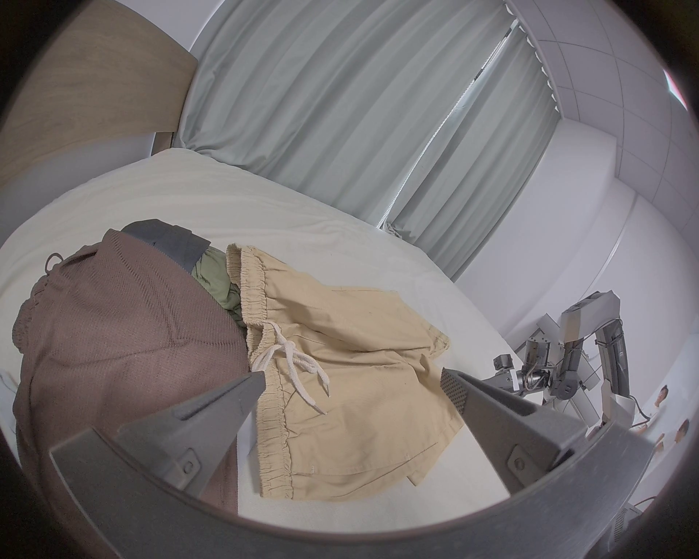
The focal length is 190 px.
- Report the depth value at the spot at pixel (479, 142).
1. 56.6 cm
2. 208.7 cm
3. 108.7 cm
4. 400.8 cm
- 3
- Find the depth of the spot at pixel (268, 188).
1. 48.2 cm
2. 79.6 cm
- 2
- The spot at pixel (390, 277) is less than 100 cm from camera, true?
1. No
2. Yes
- 2
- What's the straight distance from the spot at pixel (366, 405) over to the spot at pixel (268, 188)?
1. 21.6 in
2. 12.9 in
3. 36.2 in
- 3
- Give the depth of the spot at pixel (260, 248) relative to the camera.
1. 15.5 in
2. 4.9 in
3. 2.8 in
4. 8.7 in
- 1
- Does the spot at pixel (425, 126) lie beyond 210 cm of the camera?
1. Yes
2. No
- 2
